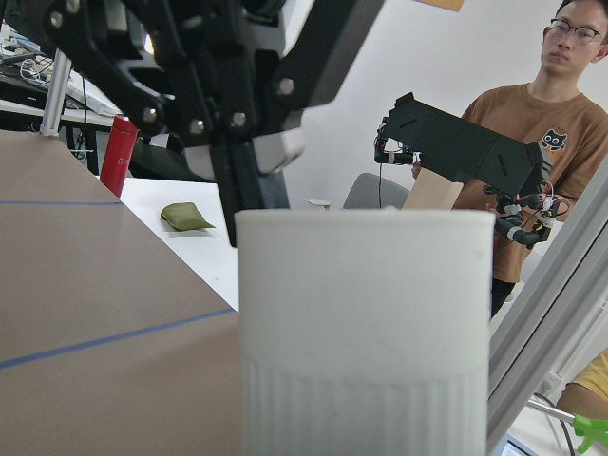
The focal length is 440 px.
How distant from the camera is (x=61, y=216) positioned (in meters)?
0.832

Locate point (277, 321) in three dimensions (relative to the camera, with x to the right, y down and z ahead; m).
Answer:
(-0.008, 0.026, 0.121)

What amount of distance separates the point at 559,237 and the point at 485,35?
2.234 m

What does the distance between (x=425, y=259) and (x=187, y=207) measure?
121.2 cm

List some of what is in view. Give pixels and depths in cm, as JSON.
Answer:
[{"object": "person", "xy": [560, 142], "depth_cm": 143.0}]

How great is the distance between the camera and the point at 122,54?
0.150m

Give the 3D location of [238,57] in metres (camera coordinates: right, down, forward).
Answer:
(-0.020, -0.052, 0.135)

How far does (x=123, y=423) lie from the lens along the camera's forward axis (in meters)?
0.481

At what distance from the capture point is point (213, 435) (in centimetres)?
51.0

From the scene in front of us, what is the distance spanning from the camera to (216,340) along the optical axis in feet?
2.193

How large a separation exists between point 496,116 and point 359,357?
164.9 centimetres

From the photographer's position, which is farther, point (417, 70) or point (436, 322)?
point (417, 70)

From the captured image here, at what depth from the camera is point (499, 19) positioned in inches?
88.69

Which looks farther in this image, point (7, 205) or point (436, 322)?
point (7, 205)

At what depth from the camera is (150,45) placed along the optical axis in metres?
0.144

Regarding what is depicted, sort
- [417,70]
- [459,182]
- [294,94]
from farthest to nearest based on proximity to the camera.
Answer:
[417,70], [459,182], [294,94]

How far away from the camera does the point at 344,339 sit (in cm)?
11.4
